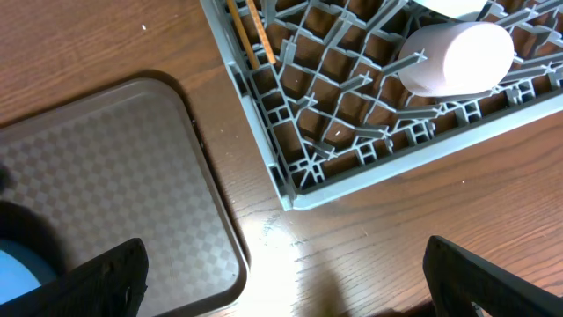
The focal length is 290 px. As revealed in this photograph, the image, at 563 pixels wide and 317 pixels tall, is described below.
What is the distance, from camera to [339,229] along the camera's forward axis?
1.205 ft

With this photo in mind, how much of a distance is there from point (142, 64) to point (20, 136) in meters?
0.174

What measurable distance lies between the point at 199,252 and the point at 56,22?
324 millimetres

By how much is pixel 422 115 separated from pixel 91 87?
398 mm

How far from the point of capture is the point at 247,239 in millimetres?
367

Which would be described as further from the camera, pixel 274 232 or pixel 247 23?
pixel 274 232

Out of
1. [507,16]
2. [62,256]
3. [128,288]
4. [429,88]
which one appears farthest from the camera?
[62,256]

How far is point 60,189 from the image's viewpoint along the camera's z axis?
0.353 m

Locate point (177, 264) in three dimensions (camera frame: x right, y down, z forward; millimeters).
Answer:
(-132, 139, 368)

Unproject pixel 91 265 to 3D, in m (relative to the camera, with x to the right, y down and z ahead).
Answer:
(-0.049, 0.028, 0.073)

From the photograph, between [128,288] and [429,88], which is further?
[429,88]

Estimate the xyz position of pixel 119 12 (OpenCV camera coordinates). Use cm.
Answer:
(-18.8, -17.0, 33.3)

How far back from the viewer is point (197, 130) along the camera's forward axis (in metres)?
0.350

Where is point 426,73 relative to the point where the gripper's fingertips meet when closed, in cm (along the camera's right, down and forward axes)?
(14.0, -11.4, 17.4)

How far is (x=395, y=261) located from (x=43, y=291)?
1.273 ft

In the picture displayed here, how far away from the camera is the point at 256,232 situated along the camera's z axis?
0.366 meters

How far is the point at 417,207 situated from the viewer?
1.199 feet

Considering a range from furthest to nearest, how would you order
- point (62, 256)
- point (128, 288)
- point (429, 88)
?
1. point (62, 256)
2. point (429, 88)
3. point (128, 288)

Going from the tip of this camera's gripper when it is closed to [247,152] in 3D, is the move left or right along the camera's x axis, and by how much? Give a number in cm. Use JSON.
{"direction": "left", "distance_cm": 3.9}

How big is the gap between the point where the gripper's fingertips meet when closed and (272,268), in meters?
0.298

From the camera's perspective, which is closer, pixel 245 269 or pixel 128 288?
pixel 128 288

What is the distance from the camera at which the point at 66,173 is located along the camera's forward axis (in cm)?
35.1

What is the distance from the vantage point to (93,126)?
0.345 metres

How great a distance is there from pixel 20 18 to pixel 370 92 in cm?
42.1

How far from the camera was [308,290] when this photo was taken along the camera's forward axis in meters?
0.376

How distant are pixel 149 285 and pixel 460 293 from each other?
0.388m

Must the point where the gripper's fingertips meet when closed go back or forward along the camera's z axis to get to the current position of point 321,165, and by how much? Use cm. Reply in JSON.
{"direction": "forward", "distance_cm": 25.6}
